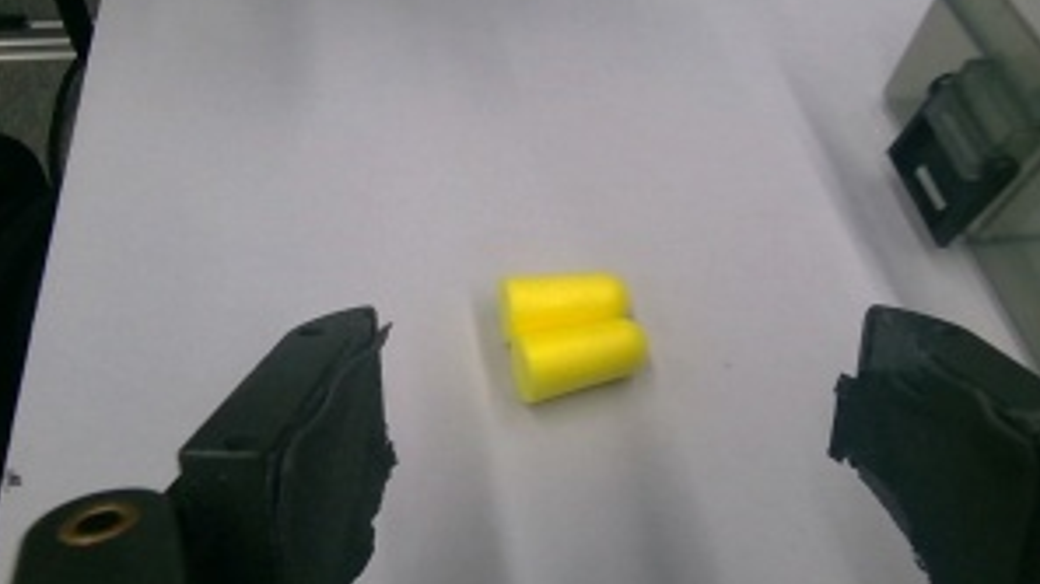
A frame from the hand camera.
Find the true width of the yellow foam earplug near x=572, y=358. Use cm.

1.1 cm

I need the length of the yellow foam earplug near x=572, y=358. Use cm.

2.4 cm

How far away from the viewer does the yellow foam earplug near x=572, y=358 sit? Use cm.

13.4 cm

